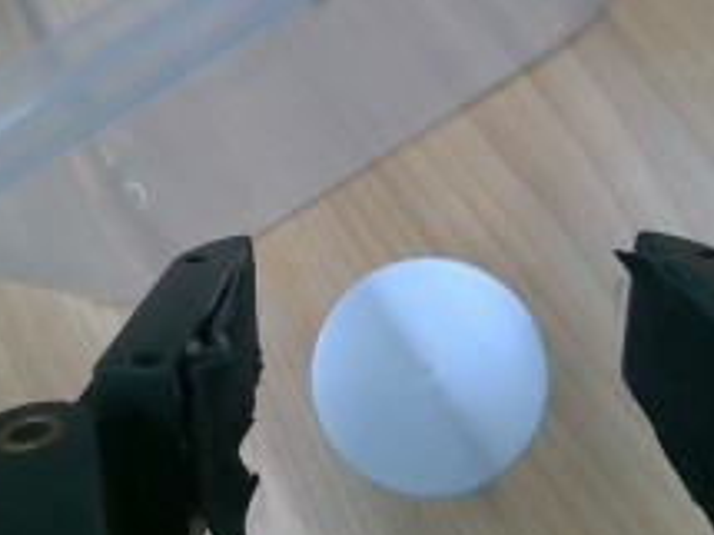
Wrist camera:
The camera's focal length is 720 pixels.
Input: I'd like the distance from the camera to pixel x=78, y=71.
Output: About 8.8 cm.
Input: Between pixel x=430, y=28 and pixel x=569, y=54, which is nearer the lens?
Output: Pixel x=430, y=28 is the nearer one.
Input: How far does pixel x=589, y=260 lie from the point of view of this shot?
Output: 17.5 cm, roughly.
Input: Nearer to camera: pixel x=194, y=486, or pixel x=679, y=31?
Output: Pixel x=194, y=486, it seems.
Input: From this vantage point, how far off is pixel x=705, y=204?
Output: It's about 17.4 cm away.
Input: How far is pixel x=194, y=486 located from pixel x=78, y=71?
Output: I get 5.1 cm.
